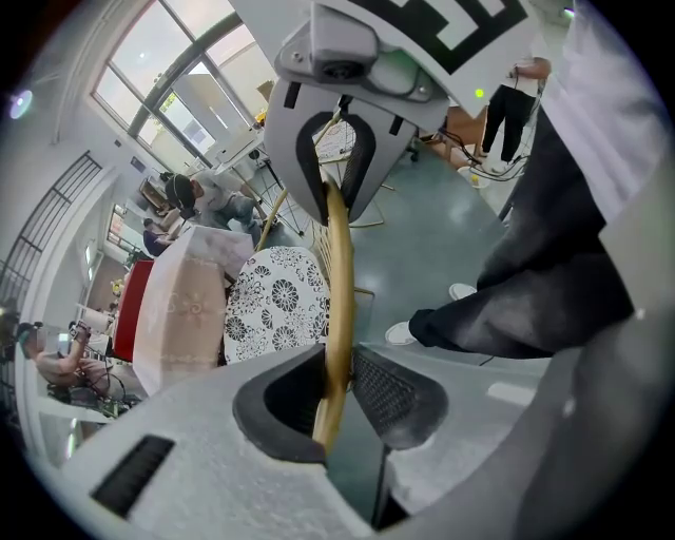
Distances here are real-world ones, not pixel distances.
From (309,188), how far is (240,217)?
5.218 ft

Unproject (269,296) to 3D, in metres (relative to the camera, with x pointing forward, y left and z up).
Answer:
(0.434, 0.197, -0.087)

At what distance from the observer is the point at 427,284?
72.7 cm

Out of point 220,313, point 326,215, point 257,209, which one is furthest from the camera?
point 257,209

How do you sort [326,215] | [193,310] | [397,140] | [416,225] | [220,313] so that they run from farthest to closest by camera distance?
[416,225] > [220,313] > [193,310] > [326,215] > [397,140]

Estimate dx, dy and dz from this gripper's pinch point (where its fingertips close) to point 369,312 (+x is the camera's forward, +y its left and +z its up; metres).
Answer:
(0.667, -0.152, -0.179)

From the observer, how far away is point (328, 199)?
0.125 m

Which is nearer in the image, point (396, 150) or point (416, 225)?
point (396, 150)

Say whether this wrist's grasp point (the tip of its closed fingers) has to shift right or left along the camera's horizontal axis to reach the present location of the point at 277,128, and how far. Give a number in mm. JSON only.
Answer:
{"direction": "left", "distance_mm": 44}

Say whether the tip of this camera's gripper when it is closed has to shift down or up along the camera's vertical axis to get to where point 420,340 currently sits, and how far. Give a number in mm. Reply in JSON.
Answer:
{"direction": "down", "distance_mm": 234}

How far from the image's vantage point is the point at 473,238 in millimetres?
716

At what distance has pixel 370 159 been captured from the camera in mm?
99

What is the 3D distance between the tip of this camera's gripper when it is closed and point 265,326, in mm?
386

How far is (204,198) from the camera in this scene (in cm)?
99.5

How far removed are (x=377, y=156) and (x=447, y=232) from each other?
2.997 ft

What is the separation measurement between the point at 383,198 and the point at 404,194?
149mm

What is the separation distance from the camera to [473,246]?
0.702 m

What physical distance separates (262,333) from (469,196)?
131.3 centimetres

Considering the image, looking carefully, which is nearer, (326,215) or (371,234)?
(326,215)

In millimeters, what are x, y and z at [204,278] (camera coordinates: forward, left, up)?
(454, 460, -42)

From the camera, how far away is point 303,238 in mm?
1184

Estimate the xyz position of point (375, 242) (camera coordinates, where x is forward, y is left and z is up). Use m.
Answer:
(0.929, -0.227, 0.148)

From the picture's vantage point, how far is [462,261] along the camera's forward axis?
2.293ft

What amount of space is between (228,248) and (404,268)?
32.78 inches

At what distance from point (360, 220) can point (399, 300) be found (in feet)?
1.888

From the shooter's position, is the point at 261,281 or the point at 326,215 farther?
the point at 261,281

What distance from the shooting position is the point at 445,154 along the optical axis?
3.218 ft
